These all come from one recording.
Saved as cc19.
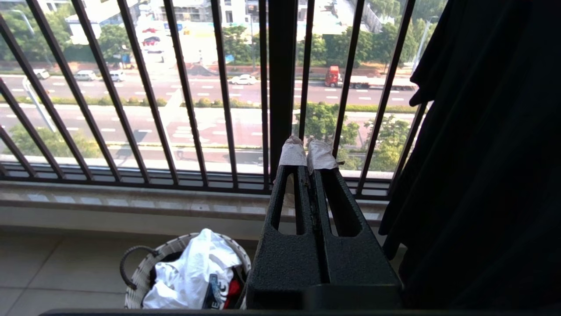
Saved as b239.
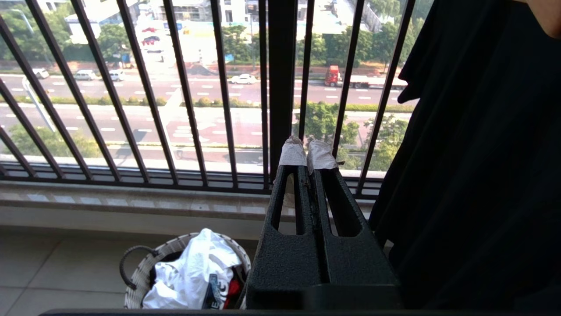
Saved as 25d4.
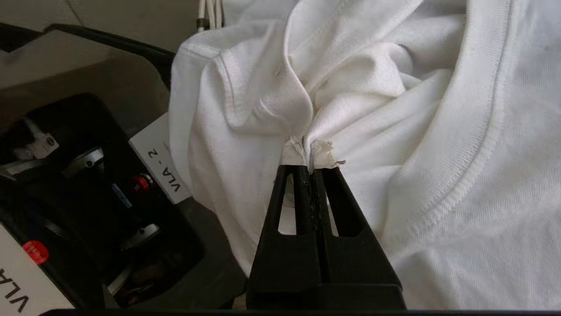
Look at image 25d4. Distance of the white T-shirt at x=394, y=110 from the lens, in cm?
Approx. 13cm

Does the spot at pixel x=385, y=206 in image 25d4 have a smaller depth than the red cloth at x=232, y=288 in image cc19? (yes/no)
Yes

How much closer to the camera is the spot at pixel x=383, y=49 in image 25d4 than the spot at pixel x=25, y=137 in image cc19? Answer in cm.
100cm

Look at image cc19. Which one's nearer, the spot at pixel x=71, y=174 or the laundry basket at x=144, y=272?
The laundry basket at x=144, y=272

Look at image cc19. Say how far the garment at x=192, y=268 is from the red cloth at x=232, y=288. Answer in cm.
Approx. 15cm

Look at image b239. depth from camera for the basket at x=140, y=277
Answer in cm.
Approx. 92cm

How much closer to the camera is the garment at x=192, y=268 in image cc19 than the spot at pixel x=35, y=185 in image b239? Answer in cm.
42cm

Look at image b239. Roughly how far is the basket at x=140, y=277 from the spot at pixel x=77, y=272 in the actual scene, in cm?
Approx. 55cm

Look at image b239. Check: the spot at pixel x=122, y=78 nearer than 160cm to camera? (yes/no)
Yes

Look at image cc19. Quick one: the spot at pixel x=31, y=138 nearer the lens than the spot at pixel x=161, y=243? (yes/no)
Yes

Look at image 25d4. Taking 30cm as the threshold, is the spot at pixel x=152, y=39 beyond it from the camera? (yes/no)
Yes

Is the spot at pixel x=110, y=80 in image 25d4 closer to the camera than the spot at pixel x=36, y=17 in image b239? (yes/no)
Yes

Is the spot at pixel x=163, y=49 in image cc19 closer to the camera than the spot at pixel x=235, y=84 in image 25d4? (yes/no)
No

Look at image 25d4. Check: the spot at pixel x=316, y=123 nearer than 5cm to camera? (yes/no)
No

